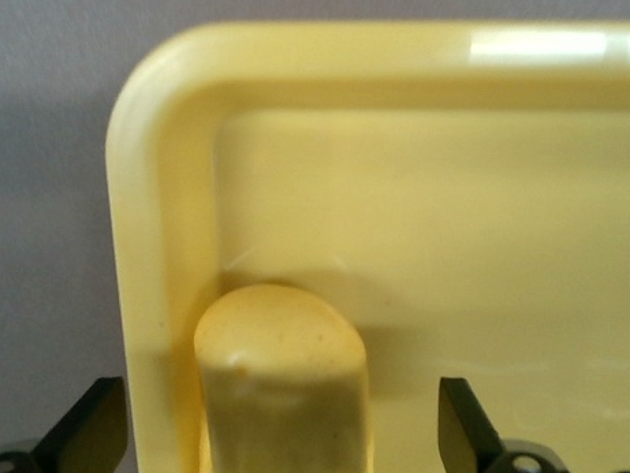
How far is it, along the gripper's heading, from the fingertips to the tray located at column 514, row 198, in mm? About 11 millimetres.
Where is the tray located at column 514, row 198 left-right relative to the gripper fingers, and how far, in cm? Right: 7.4 centimetres.
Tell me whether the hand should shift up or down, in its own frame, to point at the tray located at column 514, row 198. Up.
